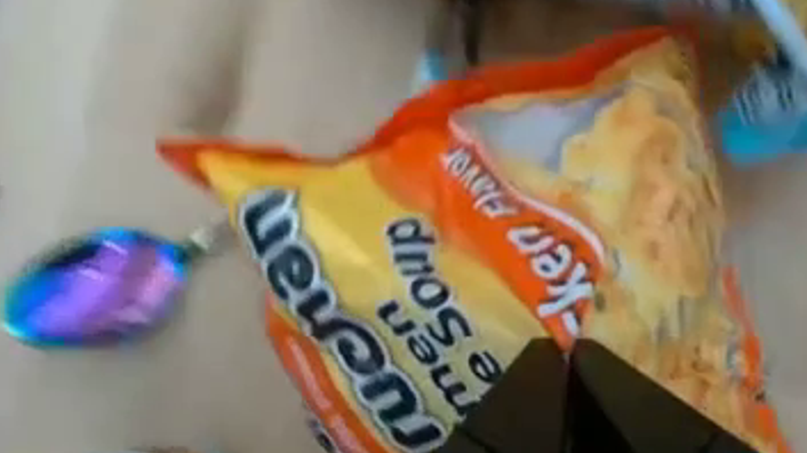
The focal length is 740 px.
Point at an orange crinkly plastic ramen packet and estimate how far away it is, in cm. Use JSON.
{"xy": [508, 319], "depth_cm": 11.9}
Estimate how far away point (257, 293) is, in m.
0.20
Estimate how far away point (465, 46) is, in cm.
20.1
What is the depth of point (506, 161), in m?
0.13
